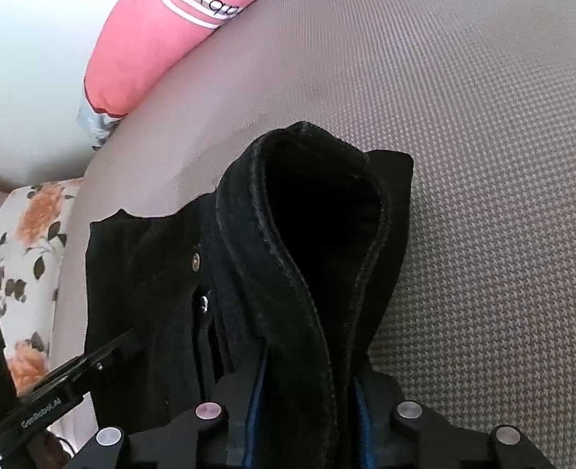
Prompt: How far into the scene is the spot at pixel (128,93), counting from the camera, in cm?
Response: approximately 50.8 centimeters

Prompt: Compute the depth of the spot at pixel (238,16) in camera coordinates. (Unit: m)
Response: approximately 0.369 meters

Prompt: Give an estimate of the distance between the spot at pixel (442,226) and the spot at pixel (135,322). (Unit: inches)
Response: approximately 8.3 inches

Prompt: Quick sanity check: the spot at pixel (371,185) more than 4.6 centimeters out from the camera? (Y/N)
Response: Y

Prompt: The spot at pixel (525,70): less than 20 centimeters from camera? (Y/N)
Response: Y

